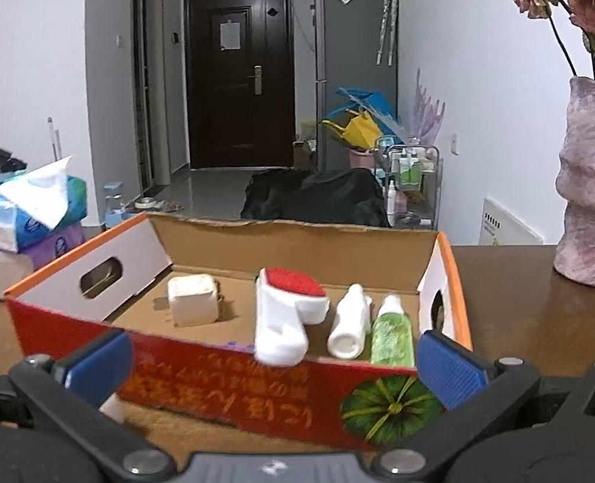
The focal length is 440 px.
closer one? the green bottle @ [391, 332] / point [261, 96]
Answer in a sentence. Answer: In the depth comparison of the green bottle @ [391, 332] and point [261, 96], the closer one is the green bottle @ [391, 332].
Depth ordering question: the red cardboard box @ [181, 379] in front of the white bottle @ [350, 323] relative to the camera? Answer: yes
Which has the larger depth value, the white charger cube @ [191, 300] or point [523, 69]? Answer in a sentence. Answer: Of the white charger cube @ [191, 300] and point [523, 69], the one with the larger depth is point [523, 69].
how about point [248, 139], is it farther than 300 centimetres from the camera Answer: yes
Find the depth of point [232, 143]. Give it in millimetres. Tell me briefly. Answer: From the lens, point [232, 143] is about 4561 millimetres away.
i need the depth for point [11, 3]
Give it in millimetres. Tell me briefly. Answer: In camera coordinates, point [11, 3] has a depth of 2084 millimetres.
